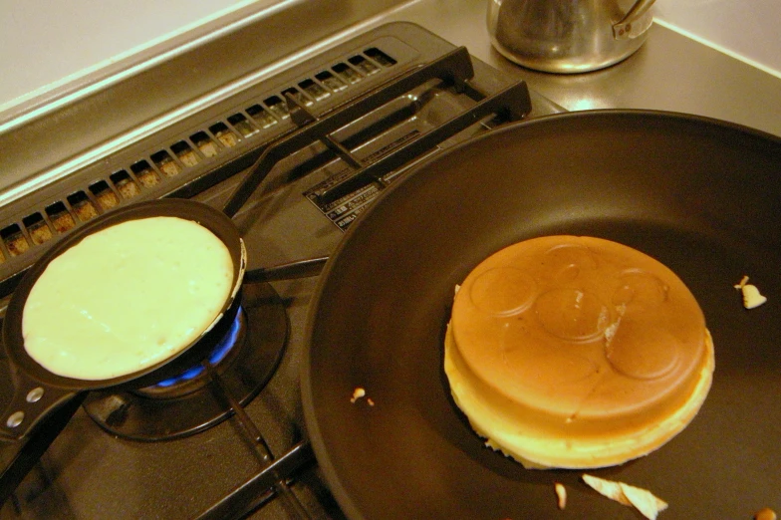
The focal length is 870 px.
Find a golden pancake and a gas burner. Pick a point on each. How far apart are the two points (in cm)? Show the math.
Golden pancake: pixel (577, 352), depth ≈ 45.5 cm
Gas burner: pixel (195, 385), depth ≈ 49.2 cm
Difference in the image plane ≈ 20.9 cm
Depth difference = 49.2 − 45.5 = 3.7 cm
Distance = √(difference in the image plane² + depth difference²) = √(20.9² + 3.7²) = 21.2 cm
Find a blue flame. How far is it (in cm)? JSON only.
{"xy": [212, 356], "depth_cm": 49.6}
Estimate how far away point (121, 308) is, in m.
0.488
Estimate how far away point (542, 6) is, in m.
0.629
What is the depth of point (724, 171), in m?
0.513
